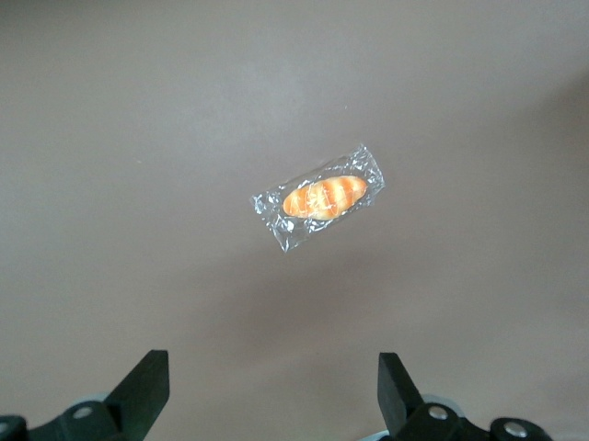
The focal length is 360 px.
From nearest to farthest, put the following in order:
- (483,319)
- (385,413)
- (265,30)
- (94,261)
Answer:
1. (385,413)
2. (265,30)
3. (94,261)
4. (483,319)

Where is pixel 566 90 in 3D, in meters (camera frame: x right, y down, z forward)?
(0.424, -0.213, 0.560)

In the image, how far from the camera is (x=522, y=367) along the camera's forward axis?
64.3 cm

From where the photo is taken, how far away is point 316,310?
0.62 m

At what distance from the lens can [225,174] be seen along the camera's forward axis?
0.57 metres

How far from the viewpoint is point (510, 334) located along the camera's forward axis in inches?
24.88

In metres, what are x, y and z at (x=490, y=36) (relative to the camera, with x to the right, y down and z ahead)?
(0.294, -0.290, 0.542)

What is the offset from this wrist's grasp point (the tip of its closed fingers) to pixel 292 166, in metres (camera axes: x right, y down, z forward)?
(0.004, -0.146, 0.406)

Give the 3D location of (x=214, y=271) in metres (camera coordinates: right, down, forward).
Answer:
(-0.138, 0.077, 0.598)

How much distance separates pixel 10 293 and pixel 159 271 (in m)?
0.25

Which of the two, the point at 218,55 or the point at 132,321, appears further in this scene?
the point at 132,321

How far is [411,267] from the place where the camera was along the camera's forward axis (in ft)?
1.99

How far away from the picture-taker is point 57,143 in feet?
1.80

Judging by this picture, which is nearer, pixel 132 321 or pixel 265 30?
pixel 265 30

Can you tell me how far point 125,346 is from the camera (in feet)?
2.02

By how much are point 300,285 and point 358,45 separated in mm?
391

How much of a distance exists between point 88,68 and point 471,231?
2.156 ft

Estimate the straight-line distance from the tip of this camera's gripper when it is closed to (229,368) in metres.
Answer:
0.52

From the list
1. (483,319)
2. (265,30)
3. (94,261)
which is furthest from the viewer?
(483,319)

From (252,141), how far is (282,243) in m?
0.17

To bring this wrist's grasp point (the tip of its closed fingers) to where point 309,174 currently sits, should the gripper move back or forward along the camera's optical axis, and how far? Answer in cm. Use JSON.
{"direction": "forward", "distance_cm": 40.8}

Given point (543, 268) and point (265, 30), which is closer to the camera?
point (265, 30)

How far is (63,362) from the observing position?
0.62 meters

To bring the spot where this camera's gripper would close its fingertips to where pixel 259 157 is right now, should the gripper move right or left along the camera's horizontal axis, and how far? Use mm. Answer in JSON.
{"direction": "left", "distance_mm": 48}

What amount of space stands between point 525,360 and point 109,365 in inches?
29.15

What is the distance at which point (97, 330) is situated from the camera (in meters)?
0.61

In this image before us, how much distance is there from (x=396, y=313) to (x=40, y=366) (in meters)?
0.63
